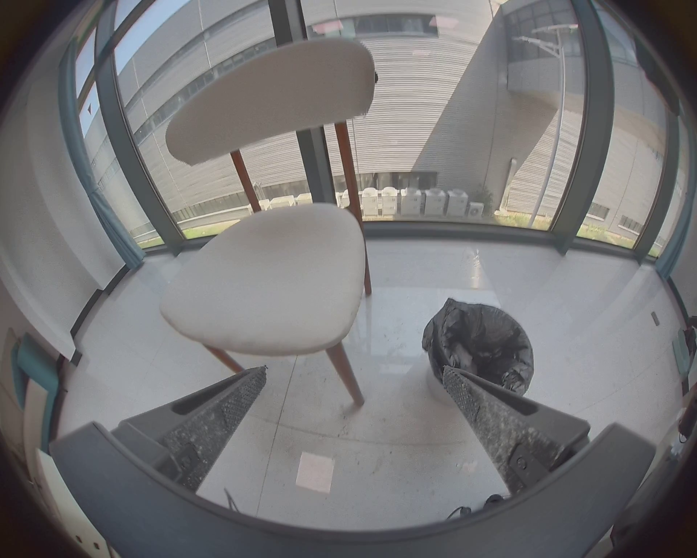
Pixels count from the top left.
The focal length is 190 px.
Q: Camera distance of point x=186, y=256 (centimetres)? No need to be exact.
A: 118
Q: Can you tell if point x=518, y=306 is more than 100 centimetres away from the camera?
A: No.
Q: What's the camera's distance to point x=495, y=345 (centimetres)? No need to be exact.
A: 37
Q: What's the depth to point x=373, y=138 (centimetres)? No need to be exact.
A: 73
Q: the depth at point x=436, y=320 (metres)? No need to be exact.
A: 0.40
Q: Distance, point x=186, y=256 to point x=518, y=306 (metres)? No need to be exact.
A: 2.05
